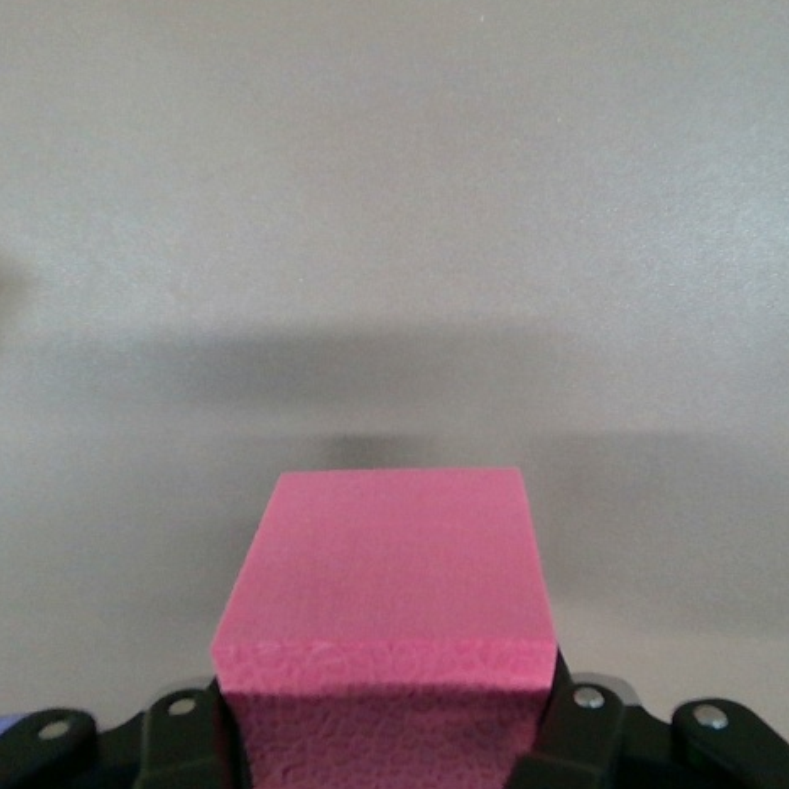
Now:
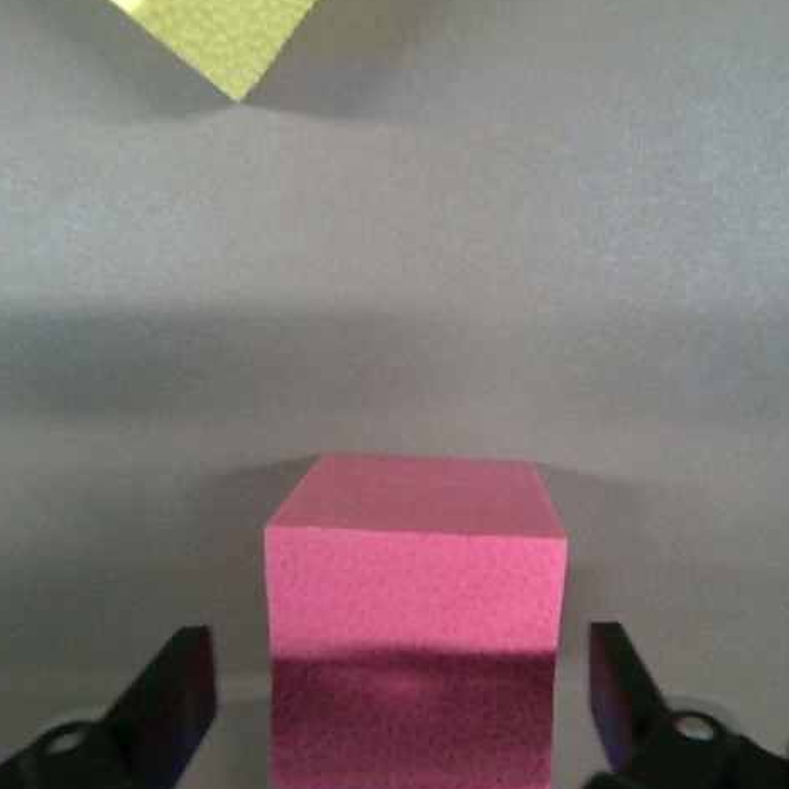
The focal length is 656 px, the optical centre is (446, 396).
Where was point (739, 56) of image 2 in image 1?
[127, 346]
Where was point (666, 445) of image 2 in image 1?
[124, 577]
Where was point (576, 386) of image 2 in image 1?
[67, 540]
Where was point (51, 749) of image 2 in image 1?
on the gripper
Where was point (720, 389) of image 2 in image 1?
[150, 543]
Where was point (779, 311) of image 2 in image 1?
[176, 496]
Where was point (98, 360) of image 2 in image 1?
out of view
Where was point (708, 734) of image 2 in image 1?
on the gripper
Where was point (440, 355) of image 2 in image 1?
out of view
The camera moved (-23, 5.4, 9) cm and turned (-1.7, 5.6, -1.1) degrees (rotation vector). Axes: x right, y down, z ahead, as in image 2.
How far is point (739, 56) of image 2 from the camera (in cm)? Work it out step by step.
In image 1: (127, 346)
Lens distortion: small
With the camera's turn undone = (127, 346) rotated by (1.7, -5.6, 1.1) degrees = (44, 316)
Parallax in x = 44 − 739 = -695 px
Pixels from centre = 44 − 446 = -402 px
Depth = (focal length × move right − pixels from centre × move ahead) ÷ parallax = (656 × (-23) − (-402) × 9) ÷ (-695) = (-15088 − (-3618)) ÷ (-695) = -11470 ÷ (-695) = 16.5 cm
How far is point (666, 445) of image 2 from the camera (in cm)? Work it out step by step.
In image 1: (124, 577)
Lens distortion: small
With the camera's turn undone = (124, 577) rotated by (1.7, -5.6, 1.1) degrees = (40, 559)
Parallax in x = 40 − 666 = -626 px
Pixels from centre = 40 − 446 = -406 px
Depth = (focal length × move right − pixels from centre × move ahead) ÷ parallax = (656 × (-23) − (-406) × 9) ÷ (-626) = (-15088 − (-3654)) ÷ (-626) = -11434 ÷ (-626) = 18.3 cm
